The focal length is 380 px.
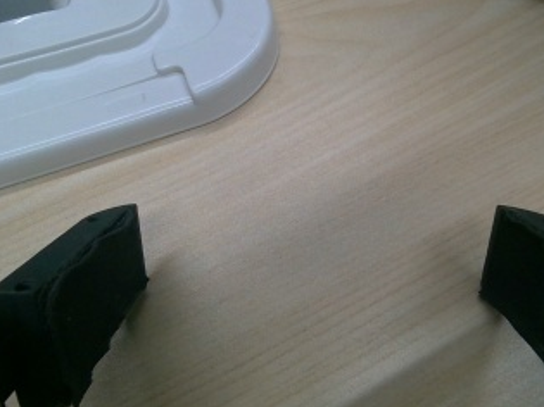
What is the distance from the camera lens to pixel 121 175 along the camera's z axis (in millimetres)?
115

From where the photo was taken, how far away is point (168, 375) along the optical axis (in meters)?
0.090

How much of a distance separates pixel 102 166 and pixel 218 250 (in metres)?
0.047

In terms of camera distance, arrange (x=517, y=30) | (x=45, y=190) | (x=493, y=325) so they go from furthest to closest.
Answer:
(x=517, y=30) > (x=45, y=190) > (x=493, y=325)

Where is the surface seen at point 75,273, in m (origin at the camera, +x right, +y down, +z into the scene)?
(-0.034, 0.012, 0.065)

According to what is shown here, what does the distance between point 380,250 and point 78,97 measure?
10.4 centimetres

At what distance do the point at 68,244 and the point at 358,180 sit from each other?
0.078 metres

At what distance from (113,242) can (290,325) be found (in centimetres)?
4.7

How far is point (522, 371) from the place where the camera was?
0.088 m

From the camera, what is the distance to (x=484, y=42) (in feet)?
0.454

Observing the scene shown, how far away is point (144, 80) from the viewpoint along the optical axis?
11.9 centimetres

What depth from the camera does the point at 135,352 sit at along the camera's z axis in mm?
92

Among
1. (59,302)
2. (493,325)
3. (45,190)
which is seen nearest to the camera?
(59,302)

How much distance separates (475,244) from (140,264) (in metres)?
0.089

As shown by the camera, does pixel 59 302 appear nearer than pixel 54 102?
Yes

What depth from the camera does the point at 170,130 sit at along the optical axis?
11.9cm

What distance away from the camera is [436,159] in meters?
0.116

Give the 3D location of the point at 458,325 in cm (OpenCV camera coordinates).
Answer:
(4.7, 3.1, 9.3)

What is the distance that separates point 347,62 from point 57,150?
10.0cm

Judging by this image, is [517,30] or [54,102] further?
[517,30]

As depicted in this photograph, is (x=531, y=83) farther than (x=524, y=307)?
Yes

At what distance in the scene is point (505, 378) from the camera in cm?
8.7

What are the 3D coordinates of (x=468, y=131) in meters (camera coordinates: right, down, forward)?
(0.064, -0.023, 0.120)
